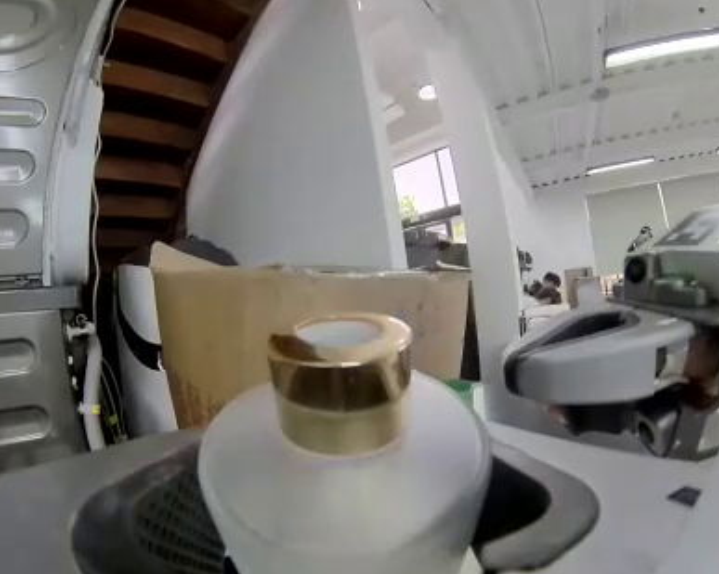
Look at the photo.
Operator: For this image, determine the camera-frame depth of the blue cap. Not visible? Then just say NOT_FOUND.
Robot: NOT_FOUND
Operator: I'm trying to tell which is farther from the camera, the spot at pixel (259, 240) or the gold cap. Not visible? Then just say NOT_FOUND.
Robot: The spot at pixel (259, 240).
